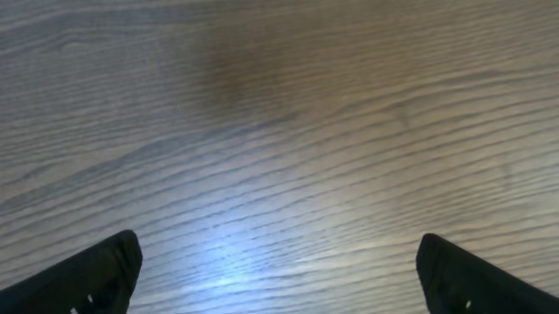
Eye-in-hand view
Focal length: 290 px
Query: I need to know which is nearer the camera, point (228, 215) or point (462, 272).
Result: point (462, 272)
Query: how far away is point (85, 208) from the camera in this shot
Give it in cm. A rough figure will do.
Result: 23
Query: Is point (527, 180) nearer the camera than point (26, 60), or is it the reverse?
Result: point (26, 60)
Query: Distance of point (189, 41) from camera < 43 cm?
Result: Yes.
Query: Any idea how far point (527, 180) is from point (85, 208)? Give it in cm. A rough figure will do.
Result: 38
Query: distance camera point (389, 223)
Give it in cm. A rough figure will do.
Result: 25
